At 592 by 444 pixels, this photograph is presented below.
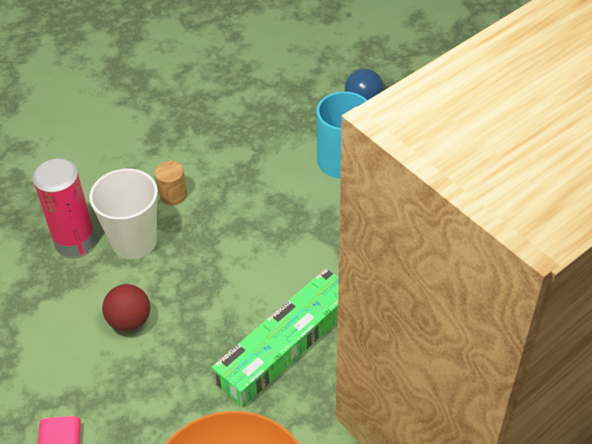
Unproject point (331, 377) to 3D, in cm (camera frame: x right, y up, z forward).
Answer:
(4.1, -18.0, 115.9)

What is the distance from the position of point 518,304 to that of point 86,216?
2.248 ft

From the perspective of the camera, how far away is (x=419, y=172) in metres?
0.73

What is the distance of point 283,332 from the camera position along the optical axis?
1158 millimetres

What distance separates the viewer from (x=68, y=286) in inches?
49.27

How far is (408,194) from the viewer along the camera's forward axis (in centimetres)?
74.9

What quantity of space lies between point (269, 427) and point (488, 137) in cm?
47.6

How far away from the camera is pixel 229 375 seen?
3.682 feet

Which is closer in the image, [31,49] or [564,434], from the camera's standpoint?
[564,434]

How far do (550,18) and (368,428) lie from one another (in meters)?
0.47

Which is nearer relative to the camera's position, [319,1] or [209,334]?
[209,334]

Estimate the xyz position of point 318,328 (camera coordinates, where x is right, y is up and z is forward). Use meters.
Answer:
(0.026, -0.125, 1.177)

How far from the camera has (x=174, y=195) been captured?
131.9 centimetres

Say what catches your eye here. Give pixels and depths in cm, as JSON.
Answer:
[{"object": "cup", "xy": [126, 201], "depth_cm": 128.1}, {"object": "box", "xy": [279, 340], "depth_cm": 115.1}]

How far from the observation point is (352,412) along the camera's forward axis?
3.526 feet

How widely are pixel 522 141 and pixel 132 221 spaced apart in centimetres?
59.1

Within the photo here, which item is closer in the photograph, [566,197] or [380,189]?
[566,197]

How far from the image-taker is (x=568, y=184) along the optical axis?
2.352ft
